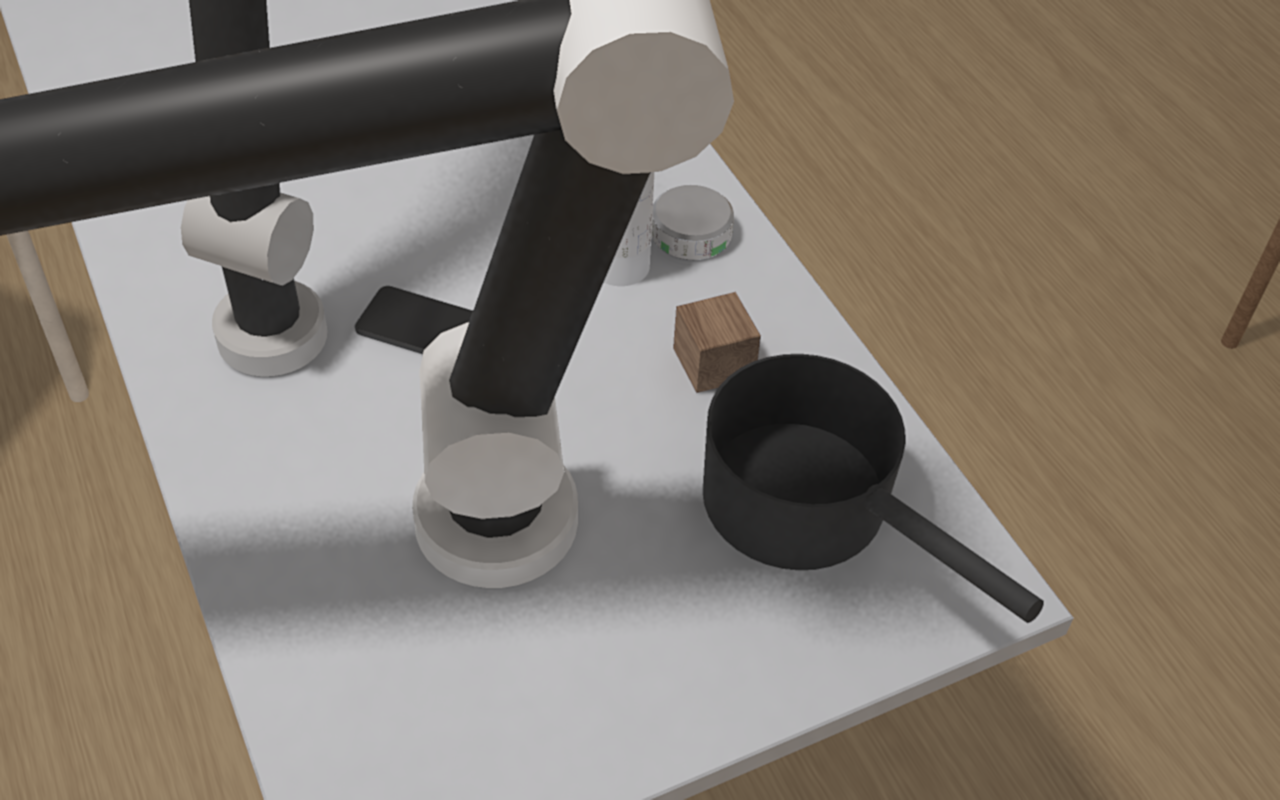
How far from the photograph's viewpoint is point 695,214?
1.53 m

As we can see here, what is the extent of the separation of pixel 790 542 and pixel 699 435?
17.0cm

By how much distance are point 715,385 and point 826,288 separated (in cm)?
109.4

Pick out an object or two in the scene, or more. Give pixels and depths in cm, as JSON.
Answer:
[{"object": "cube", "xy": [714, 339], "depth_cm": 138.1}]

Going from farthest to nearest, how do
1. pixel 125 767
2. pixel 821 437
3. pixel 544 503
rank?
pixel 125 767 → pixel 821 437 → pixel 544 503

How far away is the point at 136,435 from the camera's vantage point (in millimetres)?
2221

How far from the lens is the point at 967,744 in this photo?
193.5 centimetres

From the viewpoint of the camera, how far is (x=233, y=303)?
1379mm

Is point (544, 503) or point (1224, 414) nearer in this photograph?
point (544, 503)

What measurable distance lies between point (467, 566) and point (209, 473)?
0.27m

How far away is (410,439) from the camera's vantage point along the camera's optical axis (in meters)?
1.37

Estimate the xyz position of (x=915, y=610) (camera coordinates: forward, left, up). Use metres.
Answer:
(1.267, -0.234, -0.179)

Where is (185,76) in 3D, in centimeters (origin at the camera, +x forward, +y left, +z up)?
(92.2, 28.1, 20.0)

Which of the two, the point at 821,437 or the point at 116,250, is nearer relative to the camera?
the point at 821,437

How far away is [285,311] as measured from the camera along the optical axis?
4.558 feet

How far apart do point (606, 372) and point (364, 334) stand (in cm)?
23.8

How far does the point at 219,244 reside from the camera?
1.30 meters

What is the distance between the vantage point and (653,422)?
1.39 metres
